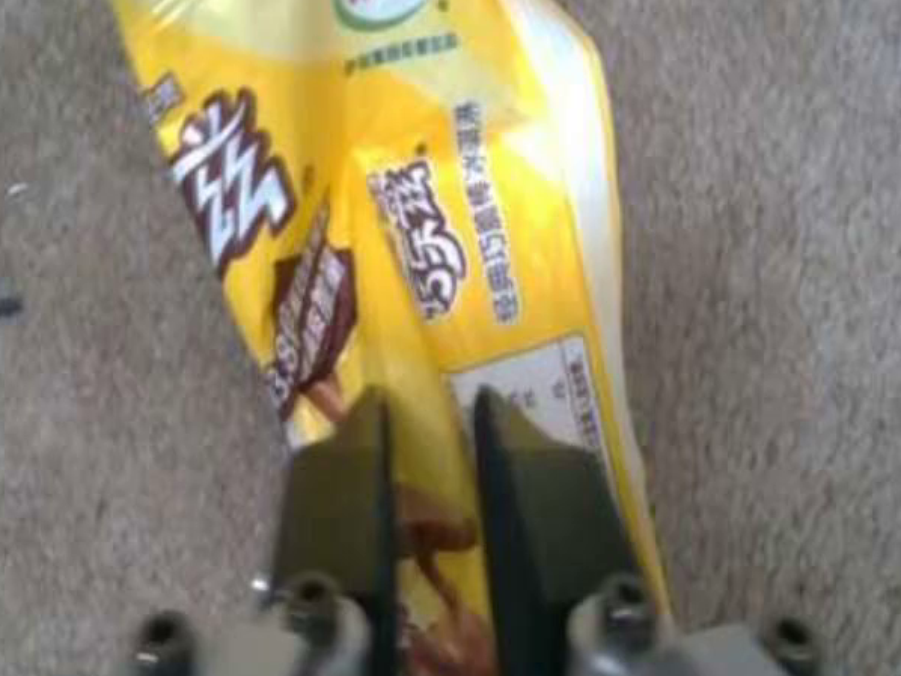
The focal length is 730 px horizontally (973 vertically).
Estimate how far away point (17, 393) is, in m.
0.153
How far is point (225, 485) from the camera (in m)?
0.155
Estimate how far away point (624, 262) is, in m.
0.154
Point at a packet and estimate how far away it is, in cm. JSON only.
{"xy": [378, 107], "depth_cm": 13.1}
